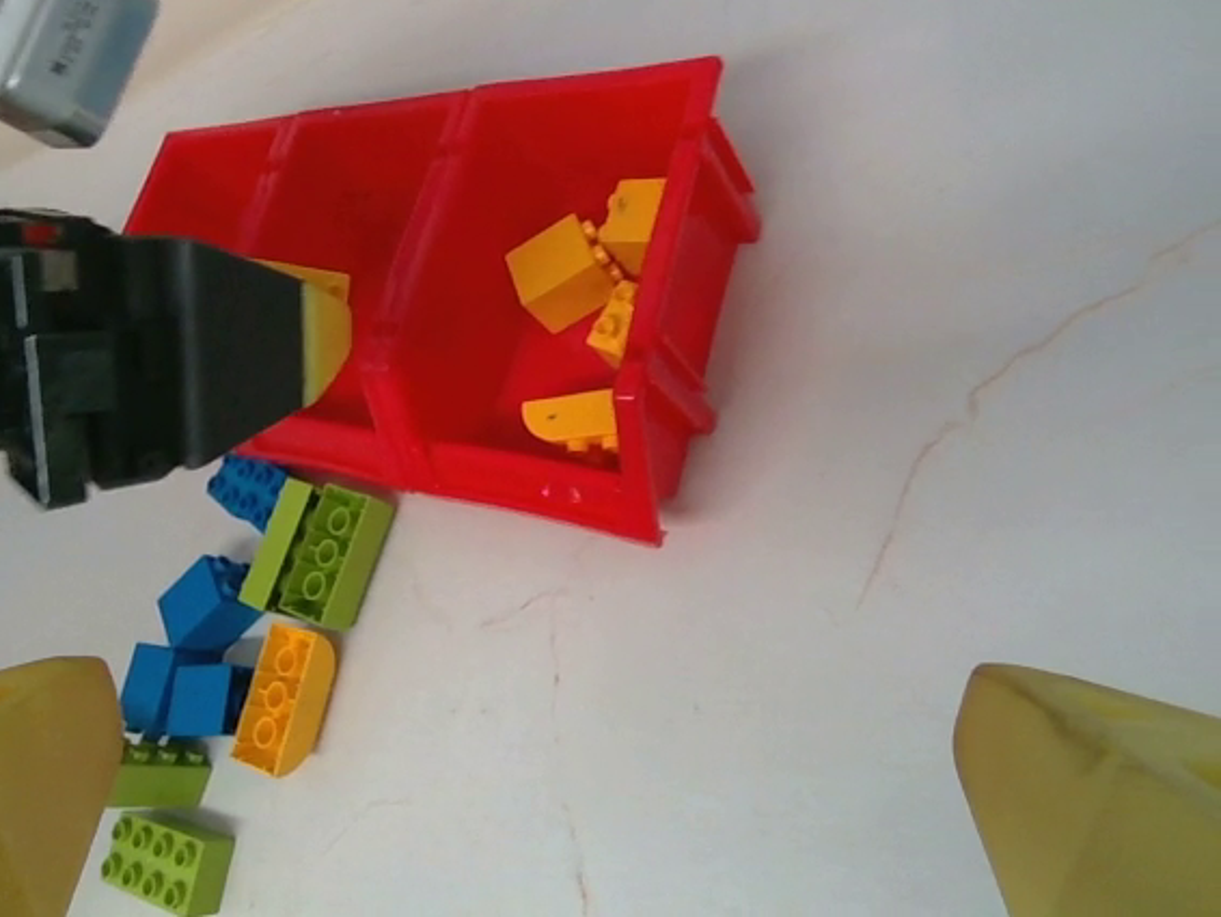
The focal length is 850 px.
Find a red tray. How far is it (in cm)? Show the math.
Location: (479, 184)
Edge pixels: (428, 98), (475, 499)
Size in the image = √((475 − 428)² + (499 − 98)²) = 404 px
True size ≈ 18.9 cm
Depth = focal length × true size ÷ size in the image = 850 × 18.9 ÷ 404 = 39.8 cm
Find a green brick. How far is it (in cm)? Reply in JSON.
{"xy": [169, 861], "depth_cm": 38.7}
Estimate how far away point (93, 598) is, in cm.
51.9
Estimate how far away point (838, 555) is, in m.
0.31
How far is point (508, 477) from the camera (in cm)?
34.2
